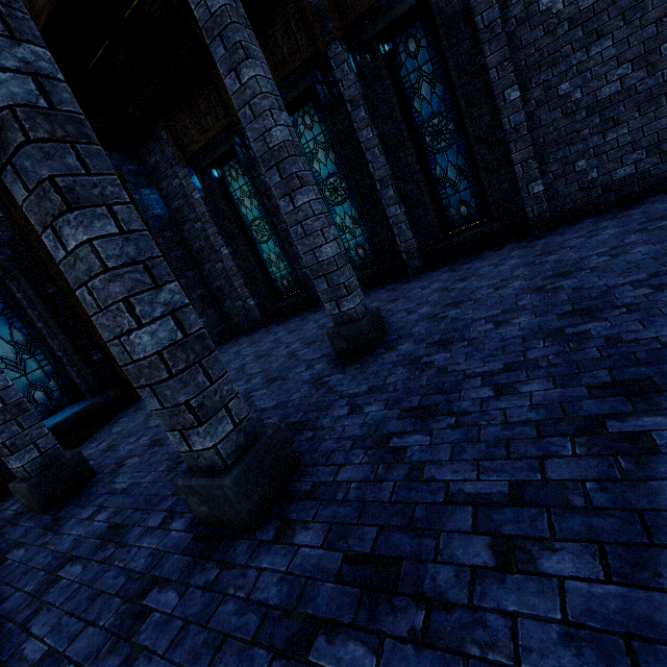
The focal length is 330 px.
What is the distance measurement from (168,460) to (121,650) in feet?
8.63

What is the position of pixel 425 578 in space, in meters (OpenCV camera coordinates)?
(0.48, 1.27, 1.72)

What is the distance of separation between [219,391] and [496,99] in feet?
26.8

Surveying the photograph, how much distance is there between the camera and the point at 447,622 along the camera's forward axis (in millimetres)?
1508

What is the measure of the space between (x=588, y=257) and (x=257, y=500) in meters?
5.51

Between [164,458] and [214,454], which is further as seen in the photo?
[164,458]

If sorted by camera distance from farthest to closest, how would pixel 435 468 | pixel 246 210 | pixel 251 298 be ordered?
pixel 251 298 → pixel 246 210 → pixel 435 468

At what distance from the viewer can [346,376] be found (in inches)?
182

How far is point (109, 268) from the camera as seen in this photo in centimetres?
217

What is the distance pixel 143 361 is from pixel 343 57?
8727 millimetres

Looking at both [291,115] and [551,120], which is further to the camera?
[291,115]

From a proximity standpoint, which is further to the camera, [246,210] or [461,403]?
[246,210]

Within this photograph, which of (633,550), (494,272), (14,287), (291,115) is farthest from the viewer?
(291,115)

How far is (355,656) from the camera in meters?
1.54

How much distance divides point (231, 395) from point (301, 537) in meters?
1.17

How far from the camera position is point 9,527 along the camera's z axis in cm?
466

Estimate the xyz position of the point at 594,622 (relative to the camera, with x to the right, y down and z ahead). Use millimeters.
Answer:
(1024, 1134, 1308)

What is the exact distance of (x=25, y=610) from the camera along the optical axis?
2846 mm

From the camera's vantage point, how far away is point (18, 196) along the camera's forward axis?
2168mm

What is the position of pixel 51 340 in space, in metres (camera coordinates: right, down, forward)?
(-6.86, 0.16, 8.12)

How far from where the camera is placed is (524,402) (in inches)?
104

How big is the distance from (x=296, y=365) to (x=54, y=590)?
13.1 feet

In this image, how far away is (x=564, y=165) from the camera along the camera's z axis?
7.05 metres
